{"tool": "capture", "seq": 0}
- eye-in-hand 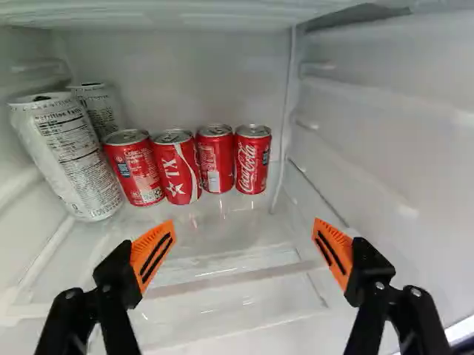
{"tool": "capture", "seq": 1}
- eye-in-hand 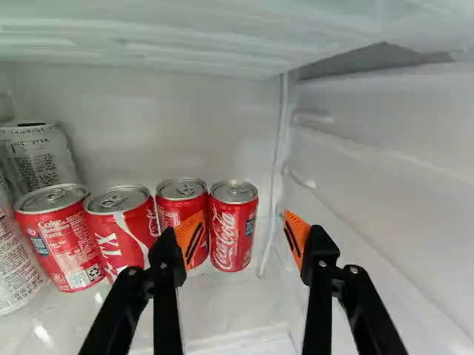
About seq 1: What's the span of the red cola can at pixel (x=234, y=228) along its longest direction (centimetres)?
about 11.3 cm
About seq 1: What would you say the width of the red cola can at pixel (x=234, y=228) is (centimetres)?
about 5.1 cm
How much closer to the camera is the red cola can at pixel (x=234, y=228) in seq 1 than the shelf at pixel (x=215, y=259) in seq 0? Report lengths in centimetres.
20.1 cm
